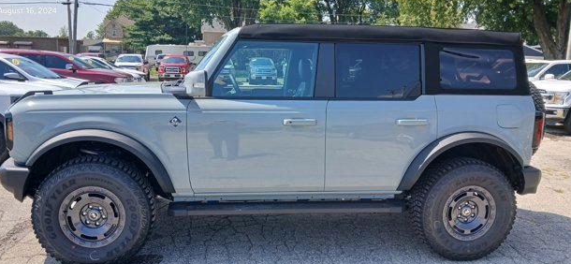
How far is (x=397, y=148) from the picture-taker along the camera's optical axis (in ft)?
11.9

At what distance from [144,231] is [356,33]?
2319mm

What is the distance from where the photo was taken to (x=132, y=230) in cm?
349

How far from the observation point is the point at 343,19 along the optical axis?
46944 millimetres

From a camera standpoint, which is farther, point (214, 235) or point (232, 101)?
point (214, 235)

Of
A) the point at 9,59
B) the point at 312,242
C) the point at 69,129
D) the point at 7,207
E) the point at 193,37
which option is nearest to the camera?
the point at 69,129

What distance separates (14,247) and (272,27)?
9.65 ft

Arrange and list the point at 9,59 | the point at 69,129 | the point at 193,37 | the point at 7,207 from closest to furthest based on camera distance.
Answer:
the point at 69,129, the point at 7,207, the point at 9,59, the point at 193,37

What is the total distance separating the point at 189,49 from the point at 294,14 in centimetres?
1769

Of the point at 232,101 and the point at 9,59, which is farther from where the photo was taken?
the point at 9,59

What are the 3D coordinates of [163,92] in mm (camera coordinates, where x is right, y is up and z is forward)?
(-1005, 327, 3689)

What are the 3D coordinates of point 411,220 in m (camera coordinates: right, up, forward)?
(1.08, -0.76, 3.88)

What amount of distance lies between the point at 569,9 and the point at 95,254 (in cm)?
1980

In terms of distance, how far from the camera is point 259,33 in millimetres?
3606

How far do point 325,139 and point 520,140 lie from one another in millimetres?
1667

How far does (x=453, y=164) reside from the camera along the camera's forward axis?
3.76 meters

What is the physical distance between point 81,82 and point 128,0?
4818 cm

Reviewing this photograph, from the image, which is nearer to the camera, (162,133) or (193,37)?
(162,133)

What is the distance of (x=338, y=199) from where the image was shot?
382cm

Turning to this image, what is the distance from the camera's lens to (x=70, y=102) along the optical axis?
3451 millimetres

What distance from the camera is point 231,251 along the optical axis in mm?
3915

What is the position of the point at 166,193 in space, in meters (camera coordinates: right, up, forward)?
(-0.98, -0.51, 3.70)

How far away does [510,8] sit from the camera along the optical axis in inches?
731
